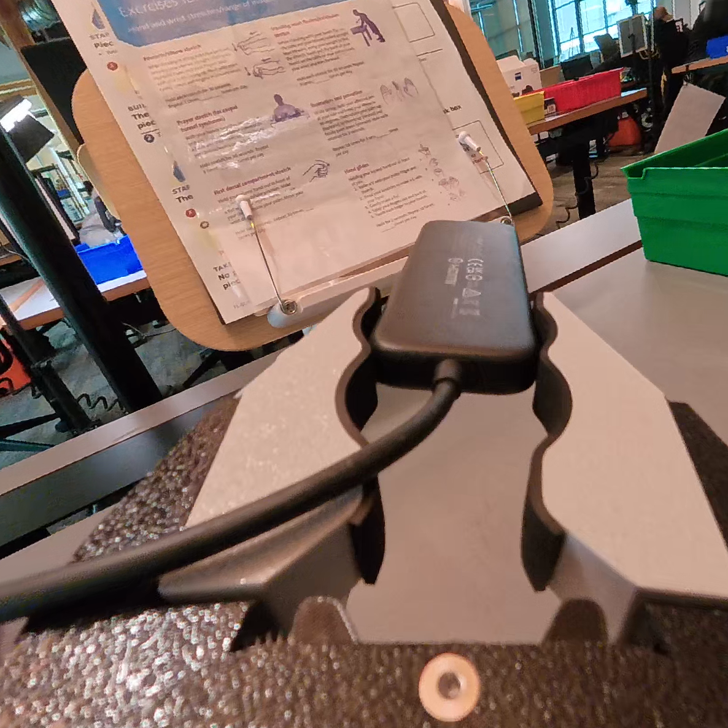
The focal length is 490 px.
Looking through the camera, the flat black USB hub at (457, 276) is about 13.9 cm away.
Looking through the camera, the spot at pixel (64, 417) is about 172.4 cm away.
Looking through the camera, the spot at pixel (719, 159) is about 47.9 cm away.
Looking through the camera, the spot at pixel (550, 417) is about 10.3 cm away.
Looking through the camera, the spot at pixel (286, 50) is about 40.9 cm away.
Looking through the camera, the spot at pixel (157, 449) is about 48.7 cm away.
